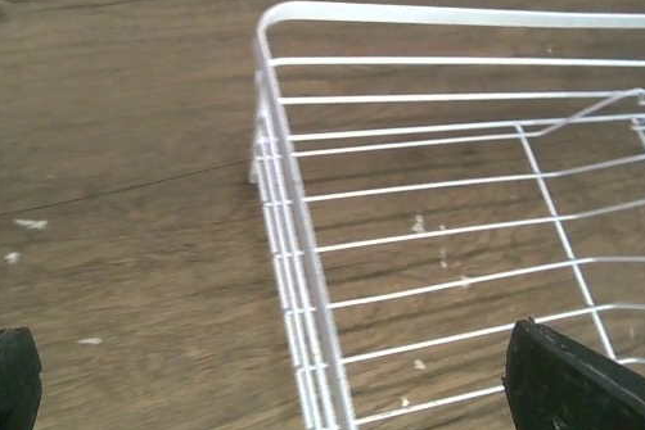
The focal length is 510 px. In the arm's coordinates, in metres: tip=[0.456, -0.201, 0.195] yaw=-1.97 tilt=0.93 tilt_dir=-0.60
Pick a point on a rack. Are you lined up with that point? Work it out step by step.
Rack: pixel (524, 117)
Where the gripper would land if lowered vertically: (182, 401)
Error right in the picture: about 0.251 m
Error up in the picture: about 0.202 m
Picture right, in the arm's axes = (cos(yaw), sin(yaw)) = (cos(-1.97), sin(-1.97)) = (-0.389, -0.921)
Picture up, in the arm's axes = (-sin(yaw), cos(yaw)) = (0.921, -0.389)
Move = error right * picture right + error up * picture up = 0.251 * (-0.389, -0.921) + 0.202 * (0.921, -0.389) = (0.088, -0.310) m
New position = tip + move = (0.456, -0.201) + (0.088, -0.310) = (0.544, -0.511) m
Length of the move = sqrt(0.088^2 + (-0.310)^2) = 0.322 m
Lined up (within 0.02 m)? 0.322 >= 0.02, so no
